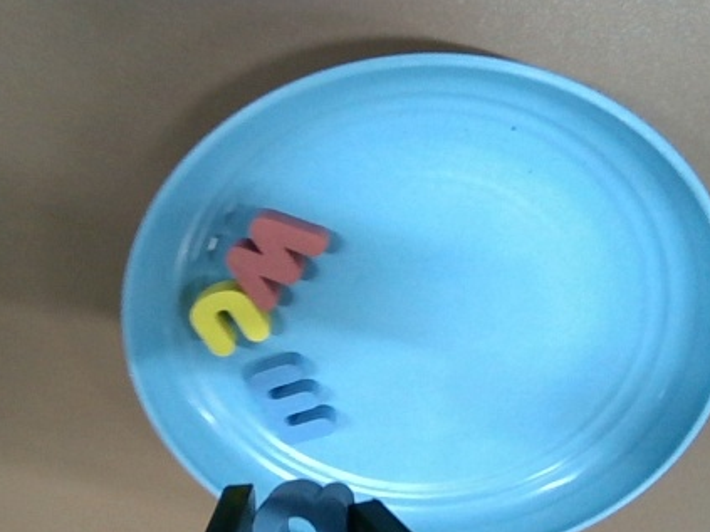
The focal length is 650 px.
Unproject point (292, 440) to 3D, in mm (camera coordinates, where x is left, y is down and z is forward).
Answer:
(24, 68, 250)

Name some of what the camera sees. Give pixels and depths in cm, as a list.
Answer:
- blue plate (618, 312): 21.9 cm

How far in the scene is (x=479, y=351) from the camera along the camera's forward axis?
0.232 m

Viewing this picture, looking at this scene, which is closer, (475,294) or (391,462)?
(475,294)

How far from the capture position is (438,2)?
0.184 meters

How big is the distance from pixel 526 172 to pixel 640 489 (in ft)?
0.407

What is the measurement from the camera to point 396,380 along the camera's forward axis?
23.9cm

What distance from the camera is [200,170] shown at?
18.9 cm

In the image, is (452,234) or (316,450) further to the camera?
(316,450)

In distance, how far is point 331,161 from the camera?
201 millimetres

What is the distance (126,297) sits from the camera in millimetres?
207

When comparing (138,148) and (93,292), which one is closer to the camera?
(138,148)

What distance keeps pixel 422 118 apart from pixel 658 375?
122mm

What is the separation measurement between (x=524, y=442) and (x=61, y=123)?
0.198 meters

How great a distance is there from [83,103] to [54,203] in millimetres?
38

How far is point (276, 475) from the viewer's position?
0.830 ft

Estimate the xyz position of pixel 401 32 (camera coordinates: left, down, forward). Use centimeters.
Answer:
(-1.4, -6.7, 18.9)

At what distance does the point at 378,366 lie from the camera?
0.236 meters
